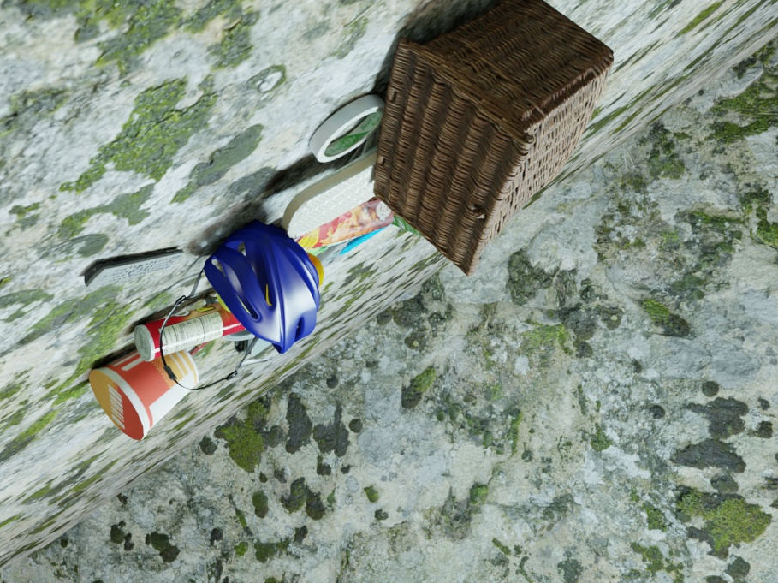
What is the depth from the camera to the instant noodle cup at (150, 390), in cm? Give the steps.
Edge pixels: (115, 425), (189, 353)
True size parallel to the image plane ≈ 15.6 cm
Apparent size = √((189 − 115)² + (425 − 353)²) = 103 px
Focal length ≈ 790 px
Distance = focal length × true size / apparent size = 790 × 15.6 / 103 = 119.7 cm
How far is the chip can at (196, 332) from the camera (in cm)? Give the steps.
Edge pixels: (135, 345), (235, 317)
True size parallel to the image plane ≈ 14.9 cm
Apparent size = √((235 − 135)² + (345 − 317)²) = 104 px
Distance = focal length × true size / apparent size = 790 × 14.9 / 104 = 113.2 cm
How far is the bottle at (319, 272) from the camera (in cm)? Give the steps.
Edge pixels: (267, 298), (317, 257)
True size parallel to the image plane ≈ 9.7 cm
Apparent size = √((317 − 267)² + (298 − 257)²) = 65 px
Distance = focal length × true size / apparent size = 790 × 9.7 / 65 = 117.9 cm
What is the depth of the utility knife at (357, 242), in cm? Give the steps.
Edge pixels: (323, 258), (385, 227)
True size parallel to the image plane ≈ 11.8 cm
Apparent size = √((385 − 323)² + (258 − 227)²) = 69 px
Distance = focal length × true size / apparent size = 790 × 11.8 / 69 = 135.1 cm
